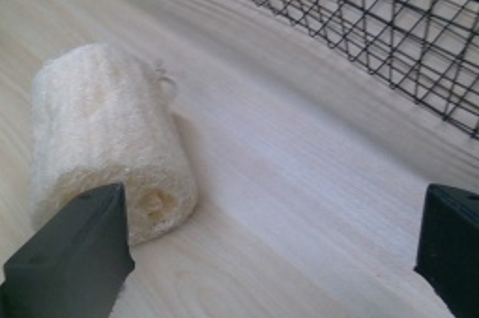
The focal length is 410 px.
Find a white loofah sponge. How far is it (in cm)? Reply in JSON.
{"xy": [107, 139], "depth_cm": 15.3}
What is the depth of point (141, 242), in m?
0.199
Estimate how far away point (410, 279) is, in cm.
15.6
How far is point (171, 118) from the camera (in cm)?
18.9
